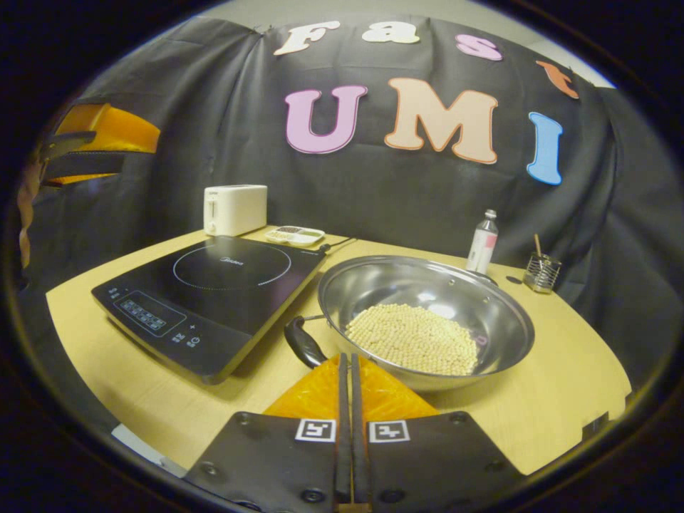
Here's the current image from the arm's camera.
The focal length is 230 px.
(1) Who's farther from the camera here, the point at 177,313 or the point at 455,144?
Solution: the point at 455,144
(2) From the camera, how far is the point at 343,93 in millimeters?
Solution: 576 mm
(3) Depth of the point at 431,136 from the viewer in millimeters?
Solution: 568 mm
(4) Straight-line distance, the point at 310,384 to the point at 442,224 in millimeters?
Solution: 693 mm
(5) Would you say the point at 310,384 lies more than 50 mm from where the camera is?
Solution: yes
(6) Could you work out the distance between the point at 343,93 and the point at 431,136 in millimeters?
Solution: 334 mm
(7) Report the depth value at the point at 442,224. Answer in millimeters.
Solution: 675 mm
